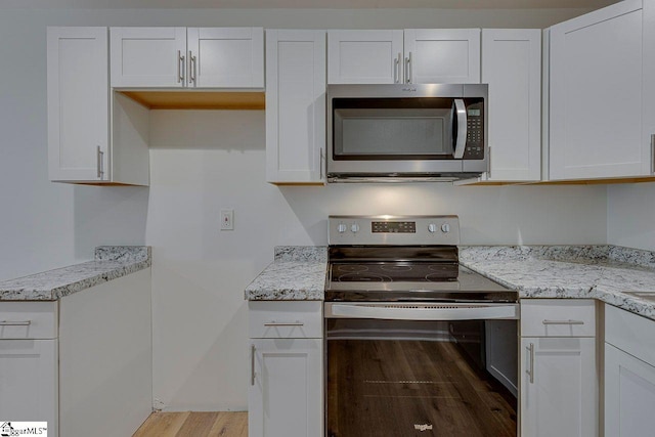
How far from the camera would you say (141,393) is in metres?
2.07

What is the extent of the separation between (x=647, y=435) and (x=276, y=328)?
125cm

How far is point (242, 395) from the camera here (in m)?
2.19

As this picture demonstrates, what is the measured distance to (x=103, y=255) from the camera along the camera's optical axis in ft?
7.11

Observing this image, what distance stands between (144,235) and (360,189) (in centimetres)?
125

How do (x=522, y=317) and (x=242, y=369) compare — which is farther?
(x=242, y=369)

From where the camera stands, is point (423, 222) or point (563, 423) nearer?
point (563, 423)

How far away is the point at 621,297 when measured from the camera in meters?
1.30

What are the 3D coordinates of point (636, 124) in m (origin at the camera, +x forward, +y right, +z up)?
(1.54, 1.23, 0.38)

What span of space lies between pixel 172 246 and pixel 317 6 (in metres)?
1.56

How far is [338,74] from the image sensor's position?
5.91 ft

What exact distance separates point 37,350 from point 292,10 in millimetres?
1983

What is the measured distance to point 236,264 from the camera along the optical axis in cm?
219

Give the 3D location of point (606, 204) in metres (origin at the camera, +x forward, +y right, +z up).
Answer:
(2.14, 1.55, 0.08)

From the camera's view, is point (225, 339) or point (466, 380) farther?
point (225, 339)

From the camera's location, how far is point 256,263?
219cm

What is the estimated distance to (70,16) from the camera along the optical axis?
215cm

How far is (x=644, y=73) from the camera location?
59.6 inches

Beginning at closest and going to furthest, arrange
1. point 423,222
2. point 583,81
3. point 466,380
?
1. point 466,380
2. point 583,81
3. point 423,222

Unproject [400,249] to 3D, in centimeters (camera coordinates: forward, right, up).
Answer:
(208, 40, -17)

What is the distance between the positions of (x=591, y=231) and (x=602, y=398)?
1039 mm

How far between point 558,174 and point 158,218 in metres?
2.07

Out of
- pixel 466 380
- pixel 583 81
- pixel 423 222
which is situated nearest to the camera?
pixel 466 380
